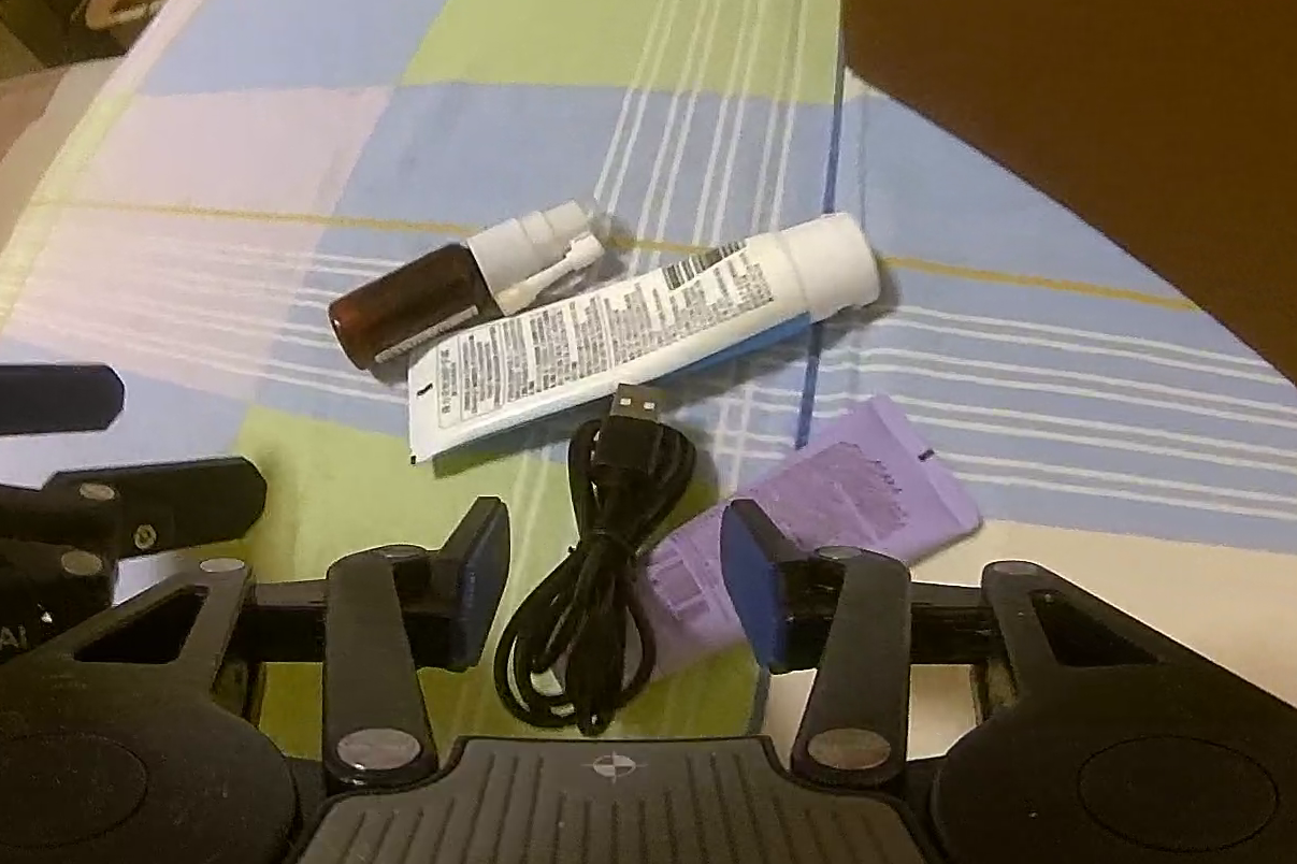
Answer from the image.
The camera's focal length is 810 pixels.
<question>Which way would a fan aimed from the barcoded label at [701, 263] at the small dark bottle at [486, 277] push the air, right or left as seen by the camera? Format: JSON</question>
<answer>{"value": "left"}</answer>
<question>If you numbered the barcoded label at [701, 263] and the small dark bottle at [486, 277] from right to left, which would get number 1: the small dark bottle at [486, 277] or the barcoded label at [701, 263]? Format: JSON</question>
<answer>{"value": "the barcoded label"}</answer>
